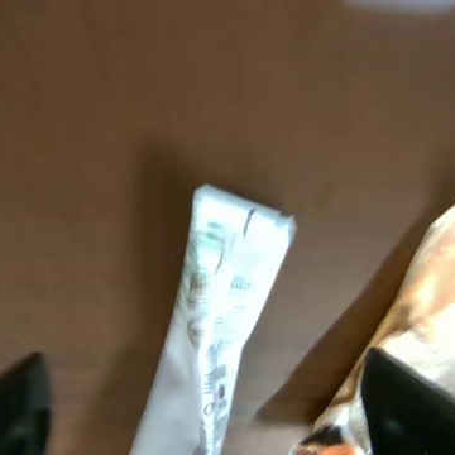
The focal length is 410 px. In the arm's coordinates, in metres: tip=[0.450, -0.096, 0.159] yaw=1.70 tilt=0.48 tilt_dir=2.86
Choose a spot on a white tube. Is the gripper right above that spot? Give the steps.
White tube: pixel (242, 233)
Spot straight below the gripper: (153, 277)
Offset right in the picture: about 0.049 m
Offset up in the picture: about 0.029 m
Picture right, in the arm's axes = (cos(yaw), sin(yaw)) = (cos(1.70), sin(1.70)) = (-0.129, 0.992)
Picture up, in the arm's axes = (-sin(yaw), cos(yaw)) = (-0.992, -0.129)
Move = offset right * picture right + offset up * picture up = 0.049 * (-0.129, 0.992) + 0.029 * (-0.992, -0.129) = (-0.035, 0.045) m
Goal = tip + move = (0.450, -0.096) + (-0.035, 0.045) = (0.415, -0.051) m
Distance to move = sqrt((-0.035)^2 + 0.045^2) = 0.057 m
Lined up (within 0.02 m)? 0.057 >= 0.02, so no
